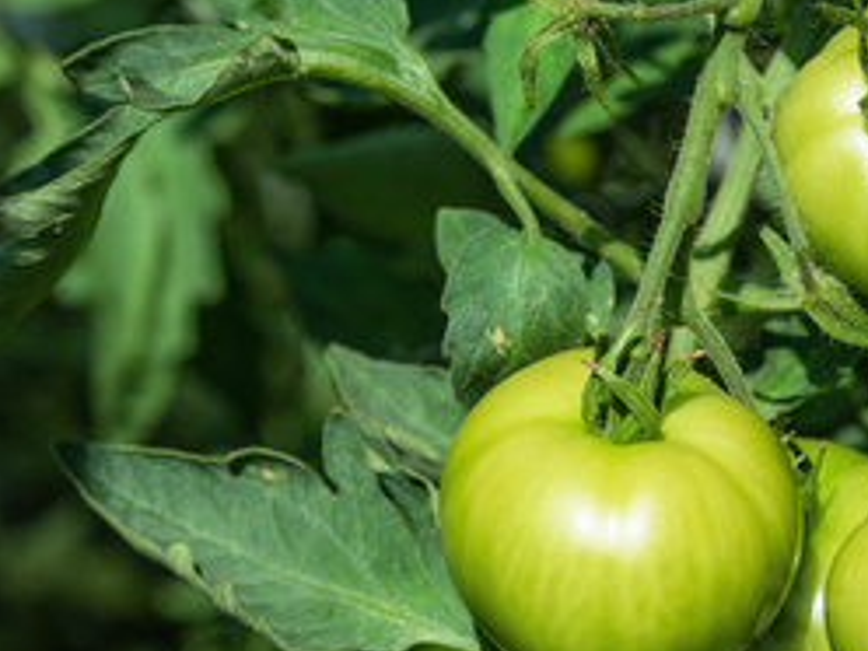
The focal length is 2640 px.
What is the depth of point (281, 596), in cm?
54.7
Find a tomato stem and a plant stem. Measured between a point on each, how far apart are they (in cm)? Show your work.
Tomato stem: pixel (505, 169), depth ≈ 54.0 cm
Plant stem: pixel (687, 183), depth ≈ 50.3 cm
Difference in the image plane ≈ 3.5 cm
Depth difference = 54.0 − 50.3 = 3.7 cm
Straight-line distance = √(difference in the image plane² + depth difference²) = √(3.5² + 3.7²) = 5.1 cm
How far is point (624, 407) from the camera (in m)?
0.485
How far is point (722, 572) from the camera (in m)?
0.472
